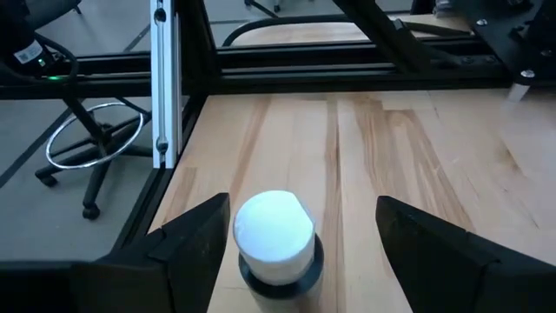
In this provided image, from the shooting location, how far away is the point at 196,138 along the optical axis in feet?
0.902

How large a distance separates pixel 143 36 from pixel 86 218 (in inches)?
75.51

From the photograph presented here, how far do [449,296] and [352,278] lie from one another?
11.4 cm

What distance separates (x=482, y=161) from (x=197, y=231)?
0.771 feet

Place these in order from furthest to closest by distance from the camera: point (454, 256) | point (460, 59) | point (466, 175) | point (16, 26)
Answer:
point (16, 26) > point (460, 59) > point (466, 175) > point (454, 256)

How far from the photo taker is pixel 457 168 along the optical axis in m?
0.220

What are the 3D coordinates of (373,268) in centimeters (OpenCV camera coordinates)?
(6.0, 6.9, 17.7)

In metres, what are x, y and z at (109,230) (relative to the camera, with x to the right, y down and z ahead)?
(-0.724, 0.313, 1.209)

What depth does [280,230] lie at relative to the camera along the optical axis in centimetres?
9.2

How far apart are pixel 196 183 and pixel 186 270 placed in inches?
6.90

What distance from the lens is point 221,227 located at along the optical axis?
94 mm

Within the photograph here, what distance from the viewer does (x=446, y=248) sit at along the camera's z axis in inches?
2.68

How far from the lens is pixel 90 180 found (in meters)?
1.281

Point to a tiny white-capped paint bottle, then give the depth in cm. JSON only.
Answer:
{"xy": [274, 236], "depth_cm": 9.0}

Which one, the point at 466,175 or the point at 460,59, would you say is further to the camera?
the point at 460,59

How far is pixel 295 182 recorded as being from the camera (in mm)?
228

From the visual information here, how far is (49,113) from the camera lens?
1.859 meters

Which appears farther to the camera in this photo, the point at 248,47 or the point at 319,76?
the point at 248,47
